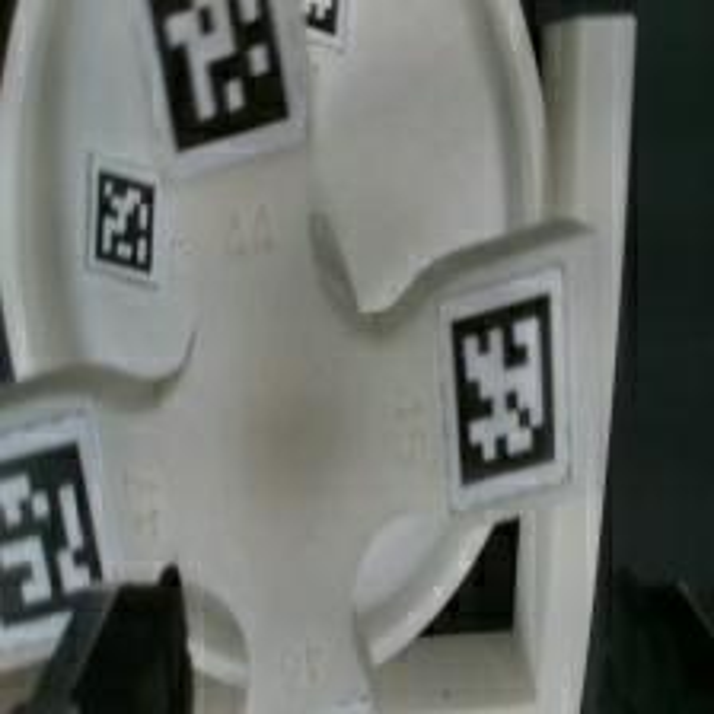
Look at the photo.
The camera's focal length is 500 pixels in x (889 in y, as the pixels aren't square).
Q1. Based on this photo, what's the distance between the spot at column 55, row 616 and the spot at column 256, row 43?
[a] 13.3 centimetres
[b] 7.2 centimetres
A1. [b] 7.2 centimetres

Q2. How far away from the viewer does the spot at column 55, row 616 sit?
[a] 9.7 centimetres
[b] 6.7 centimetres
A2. [a] 9.7 centimetres

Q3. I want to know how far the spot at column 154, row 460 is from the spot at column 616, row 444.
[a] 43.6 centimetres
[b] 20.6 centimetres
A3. [b] 20.6 centimetres

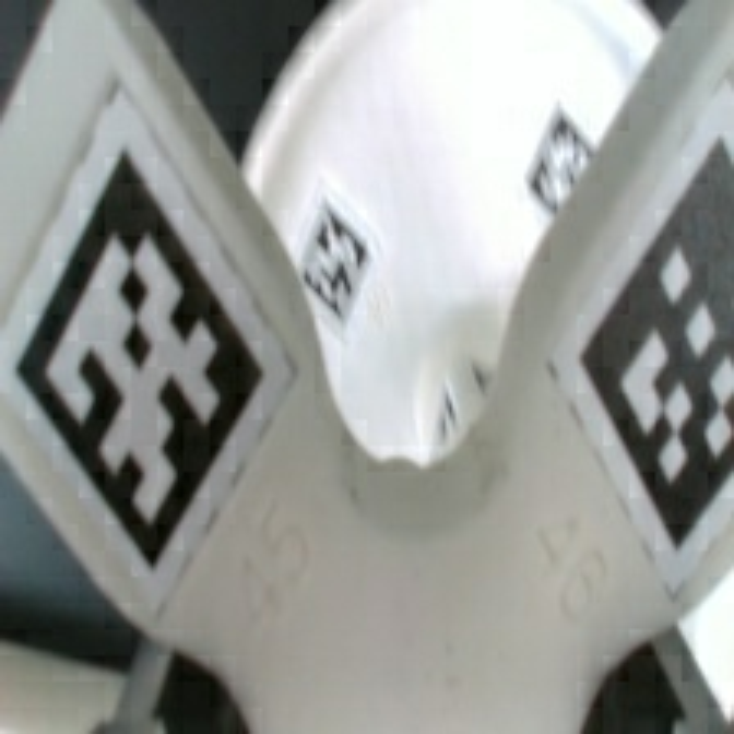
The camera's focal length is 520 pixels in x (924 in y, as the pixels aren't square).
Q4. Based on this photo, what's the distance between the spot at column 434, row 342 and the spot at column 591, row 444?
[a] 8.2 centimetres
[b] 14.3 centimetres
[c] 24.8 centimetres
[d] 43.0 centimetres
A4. [b] 14.3 centimetres

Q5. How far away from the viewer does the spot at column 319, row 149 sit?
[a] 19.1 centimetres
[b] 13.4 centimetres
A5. [a] 19.1 centimetres

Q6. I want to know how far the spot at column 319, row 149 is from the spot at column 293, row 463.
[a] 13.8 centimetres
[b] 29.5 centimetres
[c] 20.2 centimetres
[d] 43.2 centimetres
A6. [a] 13.8 centimetres

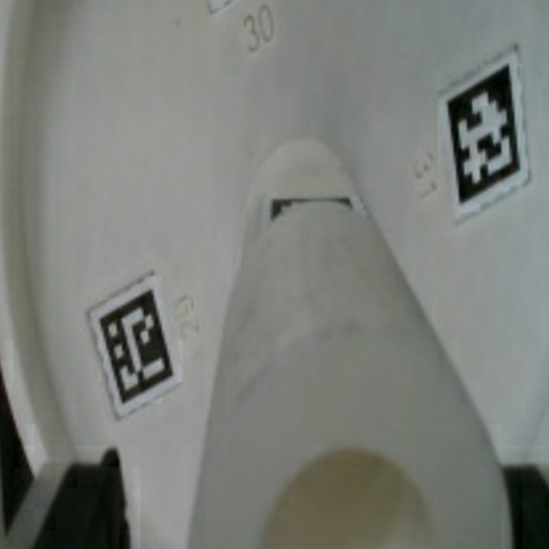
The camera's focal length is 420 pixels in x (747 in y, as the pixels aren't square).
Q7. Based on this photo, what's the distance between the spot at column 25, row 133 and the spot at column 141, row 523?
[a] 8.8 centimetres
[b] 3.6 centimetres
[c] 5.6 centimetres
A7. [a] 8.8 centimetres

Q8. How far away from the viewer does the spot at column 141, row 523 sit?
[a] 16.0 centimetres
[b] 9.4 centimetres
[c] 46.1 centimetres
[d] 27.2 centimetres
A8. [a] 16.0 centimetres

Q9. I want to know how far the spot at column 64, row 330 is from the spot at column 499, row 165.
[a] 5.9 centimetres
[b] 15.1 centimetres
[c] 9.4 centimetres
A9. [b] 15.1 centimetres

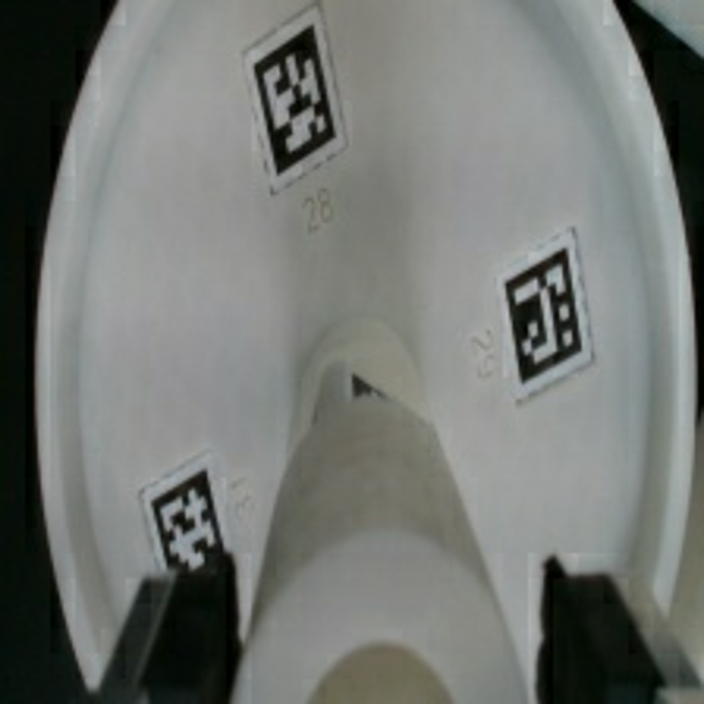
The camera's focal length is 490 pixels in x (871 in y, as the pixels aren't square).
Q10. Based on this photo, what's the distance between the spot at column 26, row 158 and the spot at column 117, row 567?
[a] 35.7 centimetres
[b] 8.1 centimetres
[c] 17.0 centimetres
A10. [b] 8.1 centimetres

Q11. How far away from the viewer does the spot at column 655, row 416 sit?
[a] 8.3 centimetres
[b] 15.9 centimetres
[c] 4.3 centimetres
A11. [b] 15.9 centimetres

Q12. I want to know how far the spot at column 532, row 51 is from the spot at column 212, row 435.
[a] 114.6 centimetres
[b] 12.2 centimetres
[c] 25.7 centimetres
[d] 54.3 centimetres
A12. [b] 12.2 centimetres

